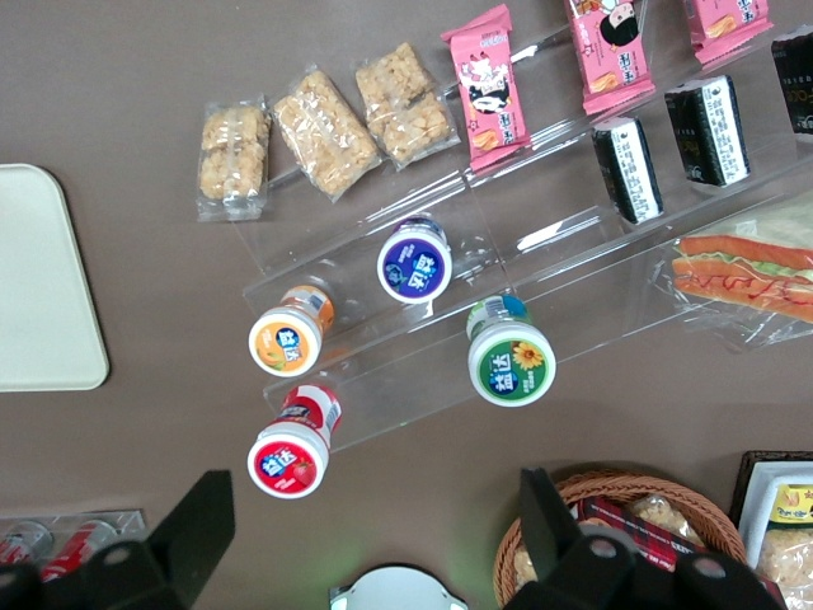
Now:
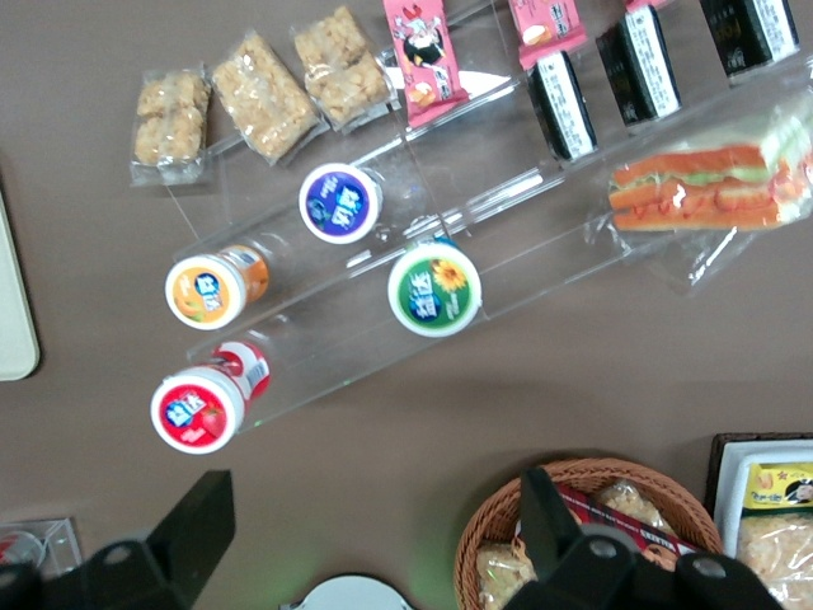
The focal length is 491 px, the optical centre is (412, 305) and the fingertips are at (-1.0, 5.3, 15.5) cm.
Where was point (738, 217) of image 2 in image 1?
[806, 312]
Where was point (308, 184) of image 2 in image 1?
[385, 249]
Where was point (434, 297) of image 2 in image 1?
[512, 373]
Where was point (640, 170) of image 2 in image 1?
[708, 247]
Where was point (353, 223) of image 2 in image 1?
[427, 285]
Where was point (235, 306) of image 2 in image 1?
[313, 356]
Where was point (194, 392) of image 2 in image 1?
[287, 448]
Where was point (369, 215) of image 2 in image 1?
[443, 279]
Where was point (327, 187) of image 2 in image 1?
[404, 253]
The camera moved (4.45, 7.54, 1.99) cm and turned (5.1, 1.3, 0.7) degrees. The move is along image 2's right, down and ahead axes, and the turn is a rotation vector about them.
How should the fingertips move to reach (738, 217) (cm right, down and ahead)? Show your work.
In image 1: (806, 312)
Lens distortion: small
Corrected for the turn = (806, 312) rotated by (-5.1, -1.3, -0.7) degrees = (790, 351)
Shift in y = 351 - 217 = 134 px
Pixels from centre = 351 - 305 = 46 px
Depth = (focal length * move down - pixels from centre * move ahead) / shift = (491 * 7.54 - 46 * 1.99) / 134 = (3702.14 - 91.54) / 134 = 3610.6 / 134 = 26.9 cm
Right of the camera: about 18.1 cm
Down from the camera: about -4.9 cm
Offset = (right, down, depth) - fingertips = (18.1, -4.9, 26.9) - (-1.0, 5.3, 15.5) = (19.1, -10.2, 11.4) cm
Between the fingers? no
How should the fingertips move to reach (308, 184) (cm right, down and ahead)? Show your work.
In image 1: (385, 249)
Lens distortion: small
Corrected for the turn = (385, 249) rotated by (-5.1, -1.3, -0.7) degrees = (374, 293)
Shift in y = 293 - 184 = 109 px
Pixels from centre = 293 - 305 = -12 px
Depth = (focal length * move down - pixels from centre * move ahead) / shift = (491 * 7.54 - (-12) * 1.99) / 109 = (3702.14 - (-23.88)) / 109 = 3726.02 / 109 = 34.2 cm
Right of the camera = (x - centre x) * depth / focal length = (308 - 412) * 34.2 / 491 = -7.2 cm
Down from the camera = (y - centre y) * depth / focal length = (184 - 305) * 34.2 / 491 = -8.4 cm
Offset = (right, down, depth) - fingertips = (-7.2, -8.4, 34.2) - (-1.0, 5.3, 15.5) = (-6.2, -13.7, 18.7) cm
Between the fingers? no
